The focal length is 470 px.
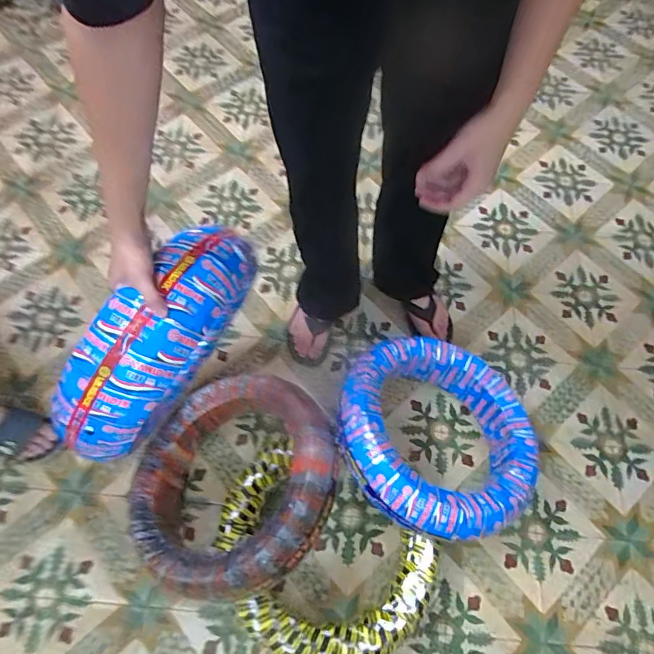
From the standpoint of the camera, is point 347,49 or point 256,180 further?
point 256,180

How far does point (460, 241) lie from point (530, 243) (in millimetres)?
197

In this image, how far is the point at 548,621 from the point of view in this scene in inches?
36.79

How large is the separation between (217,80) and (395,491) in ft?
4.58

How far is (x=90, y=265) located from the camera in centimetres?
122.7

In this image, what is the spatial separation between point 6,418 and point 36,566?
32.3 cm

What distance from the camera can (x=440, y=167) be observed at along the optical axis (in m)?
0.53

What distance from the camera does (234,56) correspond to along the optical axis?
1567 mm

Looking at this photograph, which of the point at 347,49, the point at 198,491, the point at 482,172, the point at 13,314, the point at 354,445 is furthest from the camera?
the point at 13,314

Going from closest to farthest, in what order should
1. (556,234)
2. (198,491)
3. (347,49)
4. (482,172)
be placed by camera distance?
(482,172) → (347,49) → (198,491) → (556,234)

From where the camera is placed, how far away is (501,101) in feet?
1.64

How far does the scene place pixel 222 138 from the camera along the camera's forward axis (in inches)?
56.05

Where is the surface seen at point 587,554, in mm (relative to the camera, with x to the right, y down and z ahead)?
(552, 482, 988)

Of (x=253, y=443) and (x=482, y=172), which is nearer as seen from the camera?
(x=482, y=172)

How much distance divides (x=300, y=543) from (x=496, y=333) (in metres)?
0.72

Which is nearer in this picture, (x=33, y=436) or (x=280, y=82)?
(x=280, y=82)

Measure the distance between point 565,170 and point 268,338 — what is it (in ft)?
3.36

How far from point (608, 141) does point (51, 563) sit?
6.124 ft

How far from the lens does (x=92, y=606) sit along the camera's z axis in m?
0.92

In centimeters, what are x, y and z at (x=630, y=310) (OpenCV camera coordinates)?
(79.8, -4.4, 122.8)

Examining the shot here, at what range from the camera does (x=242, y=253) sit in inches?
28.76

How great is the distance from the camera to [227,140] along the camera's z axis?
141.6 cm

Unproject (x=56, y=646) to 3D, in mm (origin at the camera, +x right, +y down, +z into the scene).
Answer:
(-515, 608, 887)
